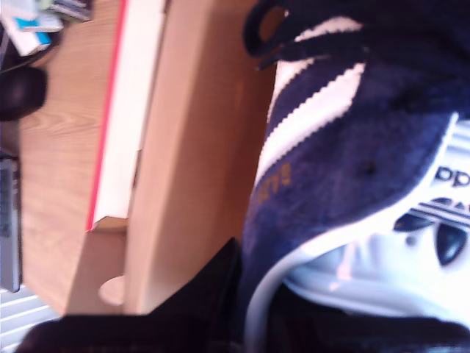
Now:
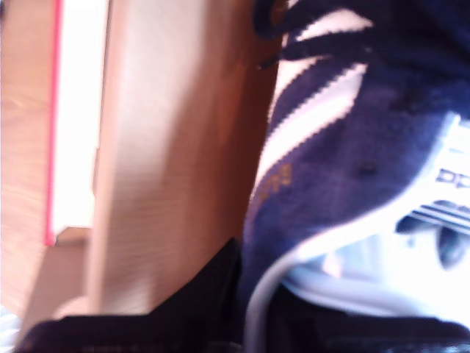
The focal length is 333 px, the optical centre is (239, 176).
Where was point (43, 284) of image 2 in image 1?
[85, 275]
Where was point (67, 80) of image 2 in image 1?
[114, 108]
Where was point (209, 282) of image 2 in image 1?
on the gripper
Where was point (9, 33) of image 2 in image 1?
[62, 59]
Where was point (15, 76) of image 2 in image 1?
[64, 96]
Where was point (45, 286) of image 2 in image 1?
[86, 277]
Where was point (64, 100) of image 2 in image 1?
[111, 124]
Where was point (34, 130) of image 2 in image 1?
[79, 144]
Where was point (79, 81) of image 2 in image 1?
[124, 109]
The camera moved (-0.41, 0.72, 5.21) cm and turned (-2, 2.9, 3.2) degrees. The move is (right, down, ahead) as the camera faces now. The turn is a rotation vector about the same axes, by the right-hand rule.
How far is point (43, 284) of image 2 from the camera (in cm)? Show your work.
Match in image 1: (85, 275)
Lens distortion: small
Without the rotation = (85, 275) rotated by (2, -2.9, -3.2) degrees = (71, 274)
Shift in x = 71 − 43 = 28 px
Pixels from centre = 71 − 239 = -168 px
Depth = (focal length × move right − pixels from centre × move ahead) / shift = (333 × (-0.41) − (-168) × 5.21) / 28 = (-136.53 − (-875.28)) / 28 = 738.75 / 28 = 26.4 cm
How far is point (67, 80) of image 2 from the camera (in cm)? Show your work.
Match in image 1: (114, 108)
Lens distortion: small
Without the rotation = (114, 108) rotated by (2, -2.9, -3.2) degrees = (89, 102)
Shift in x = 89 − 67 = 22 px
Pixels from centre = 89 − 239 = -150 px
Depth = (focal length × move right − pixels from centre × move ahead) / shift = (333 × (-0.41) − (-150) × 5.21) / 22 = (-136.53 − (-781.5)) / 22 = 644.97 / 22 = 29.3 cm
